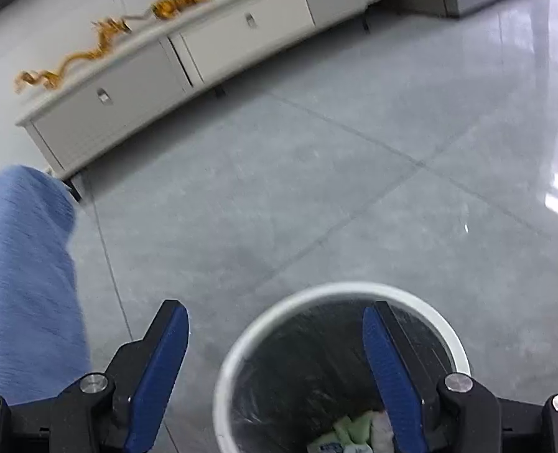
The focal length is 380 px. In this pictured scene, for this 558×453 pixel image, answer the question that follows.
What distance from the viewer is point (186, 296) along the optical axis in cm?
84.1

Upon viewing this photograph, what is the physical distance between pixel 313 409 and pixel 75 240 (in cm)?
101.8

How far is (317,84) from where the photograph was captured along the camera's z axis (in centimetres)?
137.3

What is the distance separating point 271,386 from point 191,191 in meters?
0.801

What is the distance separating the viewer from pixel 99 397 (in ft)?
0.238

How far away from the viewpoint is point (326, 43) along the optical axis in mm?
1662

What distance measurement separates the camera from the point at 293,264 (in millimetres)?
813

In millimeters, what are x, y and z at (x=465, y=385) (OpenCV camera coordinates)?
(44, 38, 77)

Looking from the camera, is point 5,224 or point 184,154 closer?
point 5,224

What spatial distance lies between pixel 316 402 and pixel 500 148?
2.507ft

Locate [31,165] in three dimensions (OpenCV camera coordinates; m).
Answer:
(-1.101, -0.263, 1.429)

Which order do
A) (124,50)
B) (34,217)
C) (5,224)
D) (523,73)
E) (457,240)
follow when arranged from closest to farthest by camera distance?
1. (5,224)
2. (34,217)
3. (457,240)
4. (523,73)
5. (124,50)

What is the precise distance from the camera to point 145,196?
1.197 m

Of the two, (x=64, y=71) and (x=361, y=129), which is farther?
(x=64, y=71)

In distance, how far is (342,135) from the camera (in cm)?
108.7

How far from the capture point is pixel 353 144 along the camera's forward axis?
1.041 m

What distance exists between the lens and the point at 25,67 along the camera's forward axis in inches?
47.65

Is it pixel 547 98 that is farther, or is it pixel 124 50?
pixel 124 50

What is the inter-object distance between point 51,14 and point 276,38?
952 millimetres

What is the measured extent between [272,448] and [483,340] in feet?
1.291

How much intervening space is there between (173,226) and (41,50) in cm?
99.1

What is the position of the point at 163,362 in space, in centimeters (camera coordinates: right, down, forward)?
(-3.1, 3.6, 9.4)

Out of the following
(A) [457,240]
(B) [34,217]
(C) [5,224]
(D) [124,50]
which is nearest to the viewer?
(C) [5,224]
